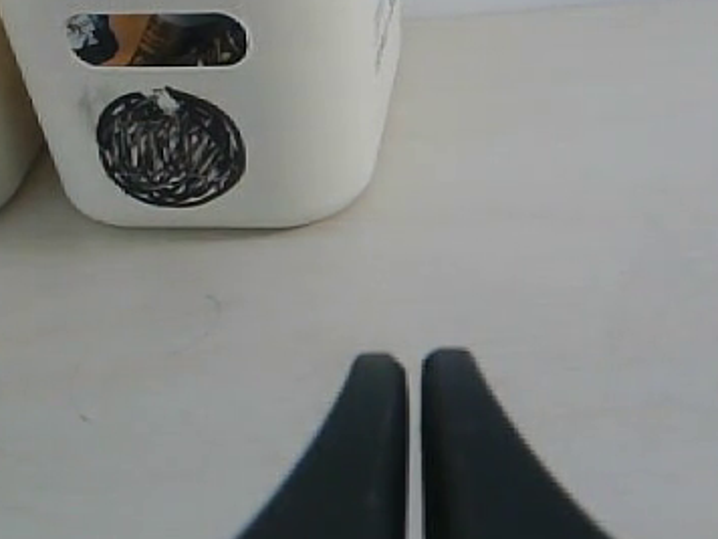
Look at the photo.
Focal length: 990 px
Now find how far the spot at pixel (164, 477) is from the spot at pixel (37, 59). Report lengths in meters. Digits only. 0.189
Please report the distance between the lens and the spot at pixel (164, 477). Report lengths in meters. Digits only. 0.373
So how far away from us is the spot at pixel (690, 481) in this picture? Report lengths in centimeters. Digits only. 34.9
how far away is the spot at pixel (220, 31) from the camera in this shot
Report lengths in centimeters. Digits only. 43.2
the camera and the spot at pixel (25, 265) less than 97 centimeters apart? yep
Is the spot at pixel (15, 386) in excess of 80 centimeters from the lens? nope
